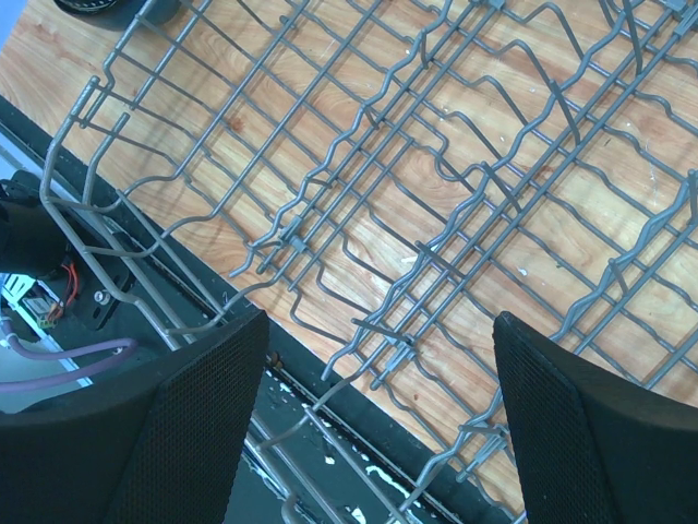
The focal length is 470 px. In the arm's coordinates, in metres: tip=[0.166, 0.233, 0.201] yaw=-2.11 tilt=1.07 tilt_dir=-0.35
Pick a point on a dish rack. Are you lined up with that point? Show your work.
Dish rack: at (314, 218)
Going straight down, the gripper lands at: (477, 332)
Offset right in the picture ≈ -0.127 m
Offset up in the picture ≈ 0.090 m
Picture right, in the arm's axes = (cos(yaw), sin(yaw)) = (cos(-2.11), sin(-2.11)) = (-0.513, -0.858)
Picture up, in the arm's axes = (-sin(yaw), cos(yaw)) = (0.858, -0.513)
Move = offset right * picture right + offset up * picture up = -0.127 * (-0.513, -0.858) + 0.090 * (0.858, -0.513) = (0.142, 0.063) m
Goal = tip + move = (0.166, 0.233) + (0.142, 0.063) = (0.308, 0.296) m
Distance to move = sqrt(0.142^2 + 0.063^2) = 0.155 m
Lined up (within 0.02 m)? 0.155 >= 0.02, so no
